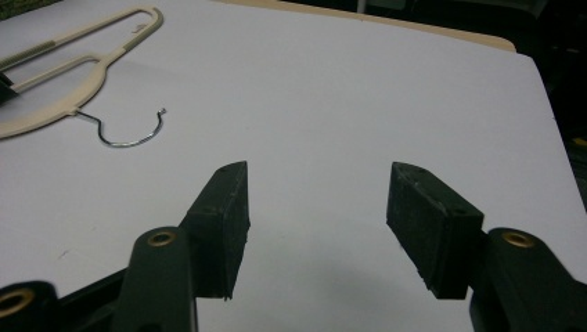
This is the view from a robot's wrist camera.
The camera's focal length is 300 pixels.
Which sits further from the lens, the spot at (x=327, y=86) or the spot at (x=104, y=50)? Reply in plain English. The spot at (x=104, y=50) is the farther one.
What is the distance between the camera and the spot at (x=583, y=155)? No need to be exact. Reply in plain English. That's 112 cm.
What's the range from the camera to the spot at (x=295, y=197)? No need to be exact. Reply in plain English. 20 cm.
